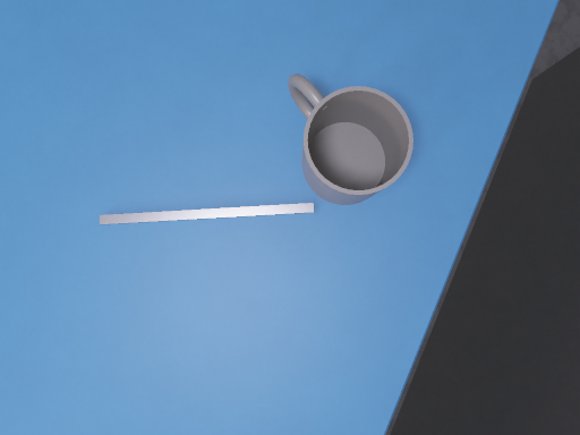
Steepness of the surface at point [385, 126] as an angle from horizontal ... 90°
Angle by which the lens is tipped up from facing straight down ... 3°
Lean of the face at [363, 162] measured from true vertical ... 90°
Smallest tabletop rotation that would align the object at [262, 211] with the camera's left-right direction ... 3°
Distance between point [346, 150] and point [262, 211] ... 9.0 centimetres
